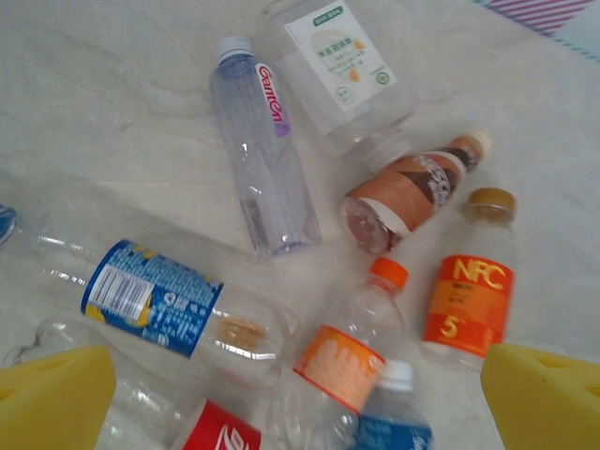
If the gripper needs to reach the blue-label bottle at (154, 297), does it go left or right from the camera's viewpoint? left
With x counting up from the image's left edge, would assigning the blue-label bottle at (154, 297)'s x to the square white-label bottle at (342, 66) by mistake give an x that is too large or too small? too small
After giving the photo a quarter turn to the right, is the gripper below or above the red-label bottle at (216, 433)? below
Calling sorted(objects, key=lambda o: o.y) on pixel coordinates with y pointing down, which is last, the blue-label bottle at (154, 297) or the red-label bottle at (216, 433)? the red-label bottle
Tearing strips off a print of this image starting at its top, which of the red-label bottle at (216, 433) or the blue-label bottle at (154, 297) is torn away first? the blue-label bottle
